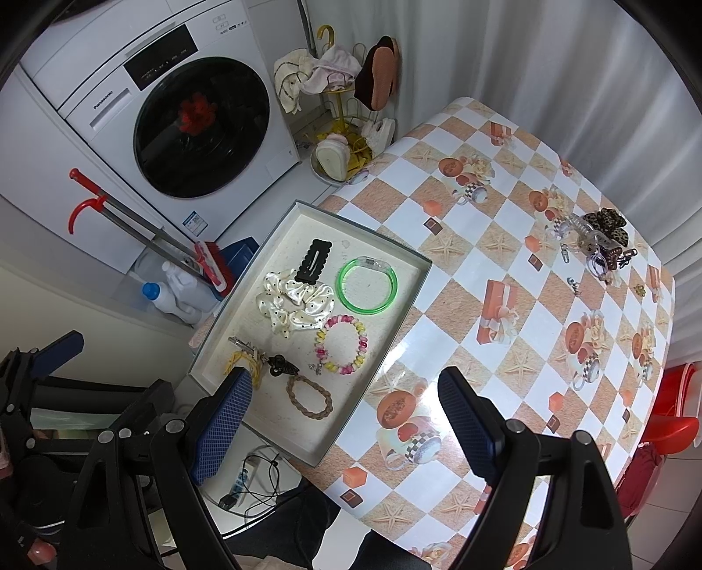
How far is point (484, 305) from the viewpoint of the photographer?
336mm

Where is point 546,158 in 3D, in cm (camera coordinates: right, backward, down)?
(43.9, -40.2, -30.5)

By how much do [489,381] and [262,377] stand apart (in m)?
0.300

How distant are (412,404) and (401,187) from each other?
0.321 metres

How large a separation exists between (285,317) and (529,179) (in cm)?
49.7

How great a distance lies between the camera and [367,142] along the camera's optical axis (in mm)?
957

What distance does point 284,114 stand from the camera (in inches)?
33.47

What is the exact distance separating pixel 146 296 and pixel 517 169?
3.643ft

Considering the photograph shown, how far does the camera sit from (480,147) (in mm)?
415

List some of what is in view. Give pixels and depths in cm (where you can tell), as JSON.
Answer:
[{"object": "braided tan ring", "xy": [309, 395]}, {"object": "green bangle", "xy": [367, 285]}, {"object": "tray", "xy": [245, 332], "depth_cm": 35.4}, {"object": "tabletop", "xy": [460, 281], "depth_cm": 34.9}, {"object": "polka-dot scrunchie", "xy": [294, 308], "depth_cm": 34.0}, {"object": "black hair clip", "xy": [311, 261], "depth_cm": 35.3}]

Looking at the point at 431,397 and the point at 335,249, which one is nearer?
the point at 431,397

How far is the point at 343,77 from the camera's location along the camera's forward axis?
0.642 metres

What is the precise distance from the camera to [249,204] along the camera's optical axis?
106.5 cm

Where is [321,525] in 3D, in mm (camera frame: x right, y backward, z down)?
(-45, -396, 451)

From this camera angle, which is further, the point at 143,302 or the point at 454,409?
the point at 143,302

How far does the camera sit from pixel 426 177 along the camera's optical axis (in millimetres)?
401

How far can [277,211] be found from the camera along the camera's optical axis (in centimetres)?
109.2

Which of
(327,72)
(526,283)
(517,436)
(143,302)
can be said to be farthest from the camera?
(143,302)
